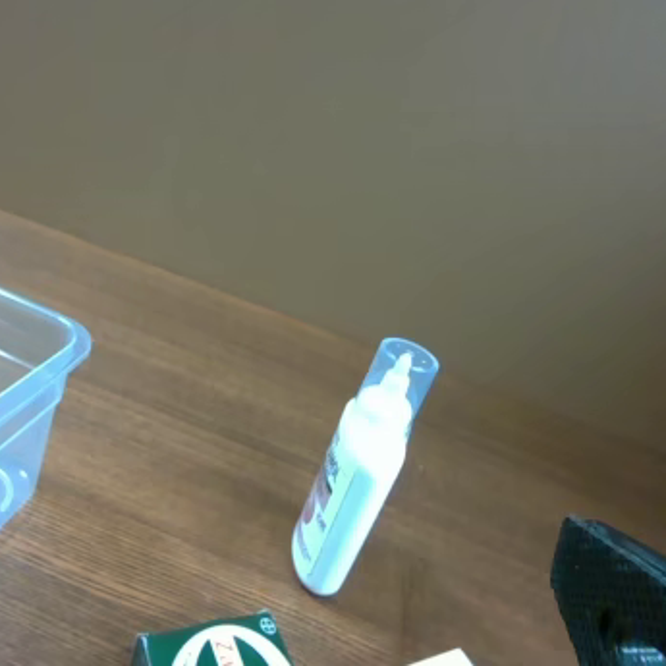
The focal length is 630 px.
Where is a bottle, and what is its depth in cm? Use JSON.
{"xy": [363, 462], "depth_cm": 29.5}
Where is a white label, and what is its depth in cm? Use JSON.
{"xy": [325, 500], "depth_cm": 32.0}
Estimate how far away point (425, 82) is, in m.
0.523
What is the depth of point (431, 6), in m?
0.499
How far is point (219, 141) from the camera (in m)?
0.578
